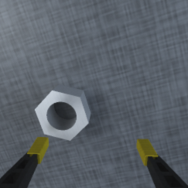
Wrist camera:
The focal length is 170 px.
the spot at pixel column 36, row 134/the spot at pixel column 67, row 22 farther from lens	the spot at pixel column 36, row 134
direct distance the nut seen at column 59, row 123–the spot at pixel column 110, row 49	8 cm
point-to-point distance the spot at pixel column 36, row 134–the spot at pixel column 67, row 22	11 cm
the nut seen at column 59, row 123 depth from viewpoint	15 cm
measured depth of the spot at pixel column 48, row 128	14 cm
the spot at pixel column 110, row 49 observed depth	14 cm
